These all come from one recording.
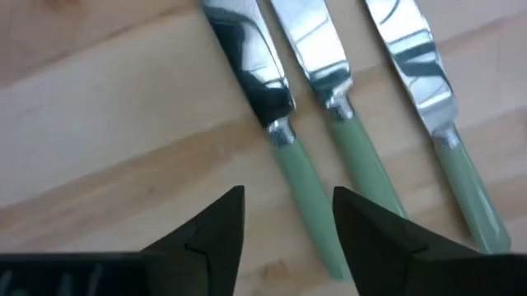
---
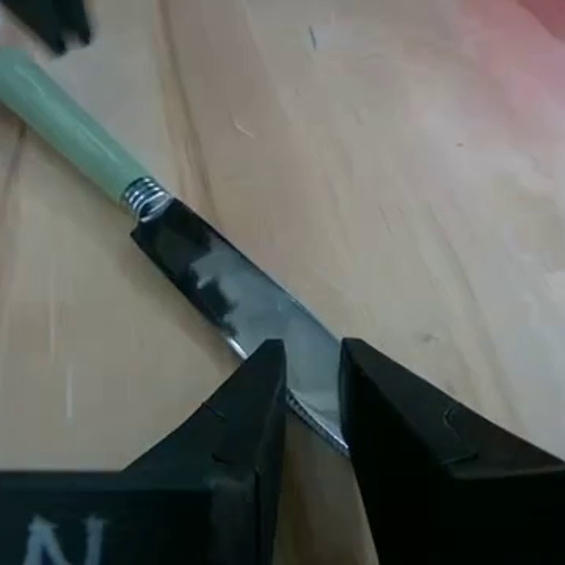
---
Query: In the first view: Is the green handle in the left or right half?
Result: right
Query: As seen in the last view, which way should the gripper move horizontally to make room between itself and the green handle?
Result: right
